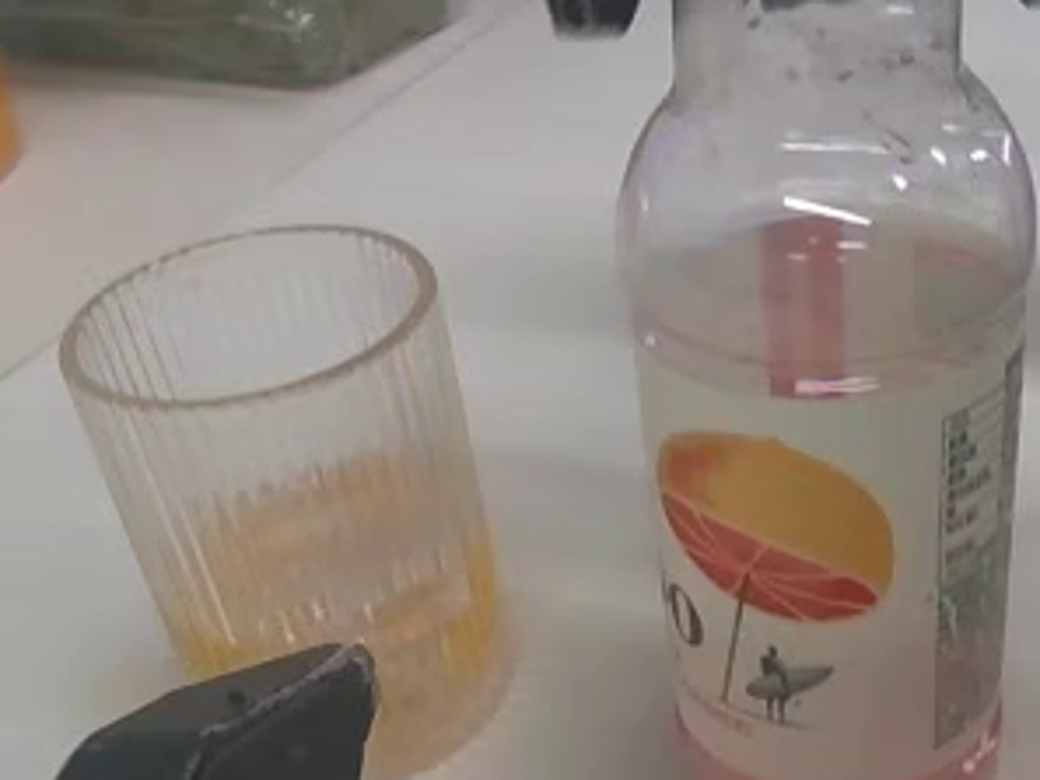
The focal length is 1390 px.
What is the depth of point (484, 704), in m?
0.290
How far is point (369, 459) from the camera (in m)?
0.245
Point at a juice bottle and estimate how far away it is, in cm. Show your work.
Pixel: (831, 204)
Endpoints: (632, 293), (1024, 293)
Size in the image = 1024 - 632 = 392 px
Real size ≈ 5.6 cm
Distance = focal length × real size / size in the image = 1390 × 5.6 / 392 = 19.9 cm
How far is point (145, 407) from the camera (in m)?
0.232
